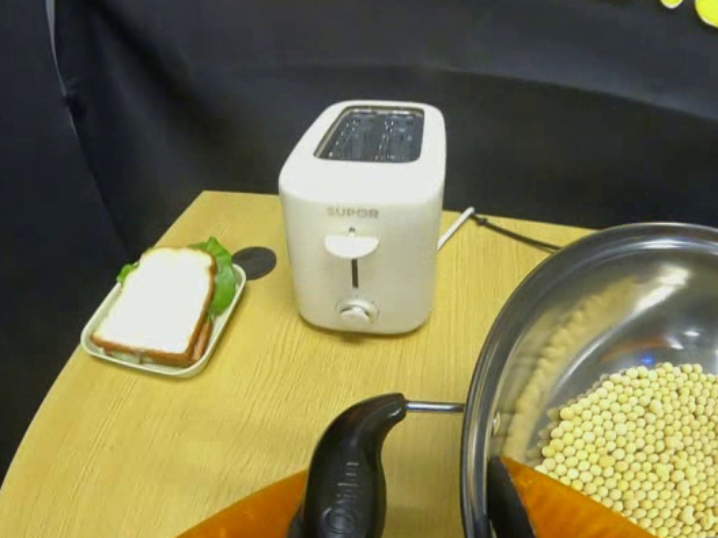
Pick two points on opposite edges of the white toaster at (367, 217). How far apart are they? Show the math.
Actual span ≈ 11.1 cm
Edge pixels: (281, 213), (440, 221)
Span in pixels = sqrt((440 - 281)^2 + (221 - 213)^2) = 159 px
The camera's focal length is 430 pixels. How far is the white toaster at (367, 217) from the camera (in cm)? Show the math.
Depth = focal length * actual span / span in pixels = 430 * 11.1 / 159 = 30.0 cm
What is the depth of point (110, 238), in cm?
54.7
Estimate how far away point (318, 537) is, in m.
0.097
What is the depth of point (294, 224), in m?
0.294
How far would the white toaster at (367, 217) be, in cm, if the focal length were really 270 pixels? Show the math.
Depth = focal length * actual span / span in pixels = 270 * 11.1 / 159 = 18.8 cm
